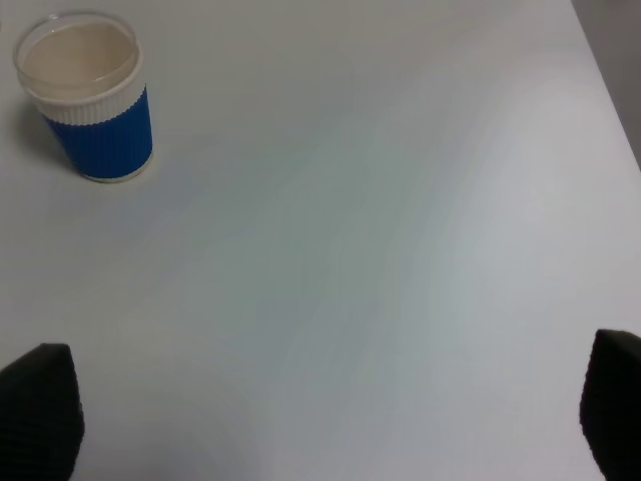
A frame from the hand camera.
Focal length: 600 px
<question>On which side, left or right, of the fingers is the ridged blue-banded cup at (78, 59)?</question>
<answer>left</answer>
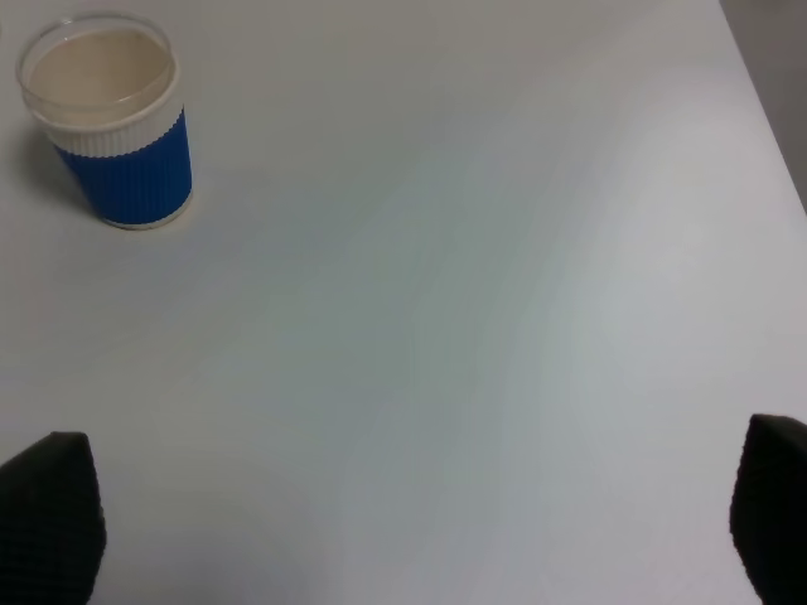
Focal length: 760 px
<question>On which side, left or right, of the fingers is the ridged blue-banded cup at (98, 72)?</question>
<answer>left</answer>
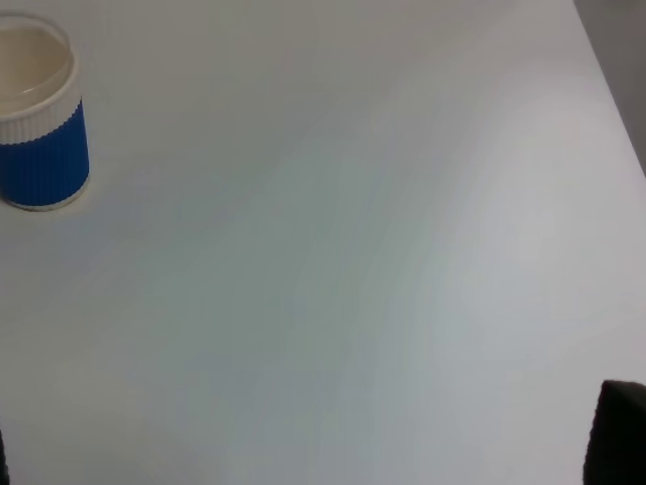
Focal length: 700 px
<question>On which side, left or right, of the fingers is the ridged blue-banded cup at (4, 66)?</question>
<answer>left</answer>
